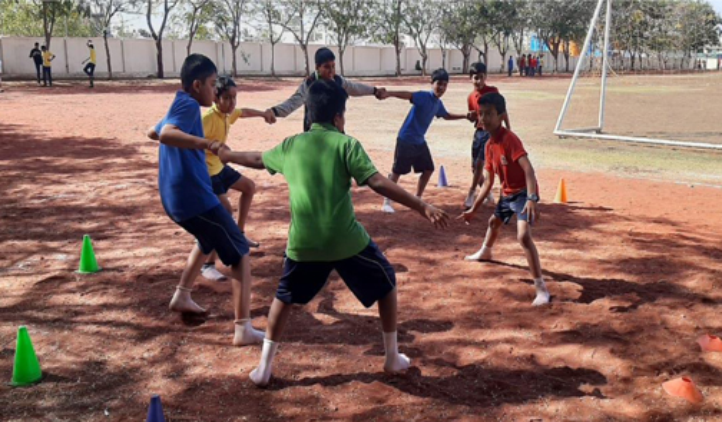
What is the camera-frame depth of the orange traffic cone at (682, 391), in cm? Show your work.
Edges: (662, 384), (703, 397)
True size parallel to the image plane: about 22.9 cm
Apparent size = sqrt((703 - 662)^2 + (397 - 384)^2) = 43 px
Focal length: about 660 px
Distance = focal length * true size / apparent size = 660 * 22.9 / 43 = 351.5 cm
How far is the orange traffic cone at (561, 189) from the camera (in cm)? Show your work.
Edges: (562, 177), (562, 203)
True size parallel to the image plane: about 33.2 cm
Apparent size = 203 - 177 = 26 px
Distance = focal length * true size / apparent size = 660 * 33.2 / 26 = 842.8 cm
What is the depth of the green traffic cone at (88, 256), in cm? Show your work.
Edges: (89, 235), (82, 274)
True size parallel to the image plane: about 33.0 cm
Apparent size = sqrt((89 - 82)^2 + (274 - 235)^2) = 40 px
Distance = focal length * true size / apparent size = 660 * 33.0 / 40 = 544.5 cm
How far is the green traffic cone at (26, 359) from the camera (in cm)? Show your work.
Edges: (26, 326), (19, 386)
True size parallel to the image plane: about 33.2 cm
Apparent size = sqrt((26 - 19)^2 + (386 - 326)^2) = 60 px
Distance = focal length * true size / apparent size = 660 * 33.2 / 60 = 365.2 cm
